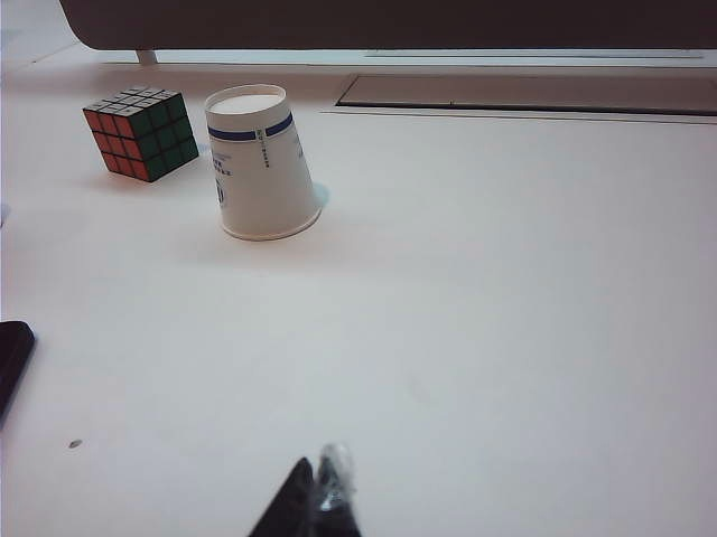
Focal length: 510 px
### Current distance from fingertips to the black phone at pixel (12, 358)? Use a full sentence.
The black phone at pixel (12, 358) is located 0.24 m from the end effector's fingertips.

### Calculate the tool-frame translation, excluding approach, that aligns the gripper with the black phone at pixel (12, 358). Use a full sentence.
The sideways and vertical offset from the gripper's axis to the black phone at pixel (12, 358) is 0.18 m to the left and 0.10 m down.

